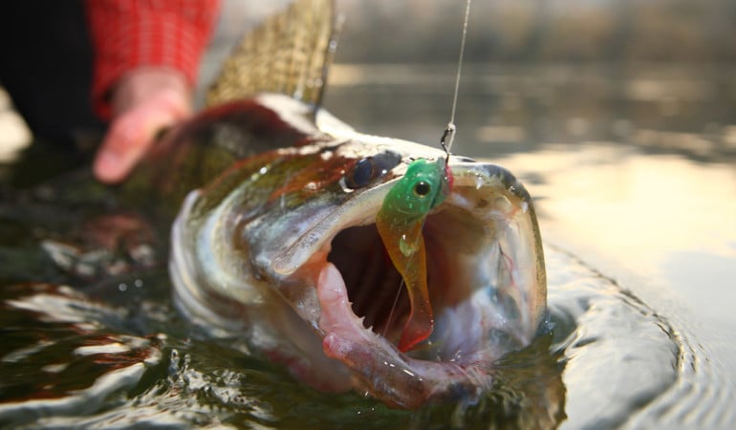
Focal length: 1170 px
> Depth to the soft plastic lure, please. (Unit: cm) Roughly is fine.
46 cm.
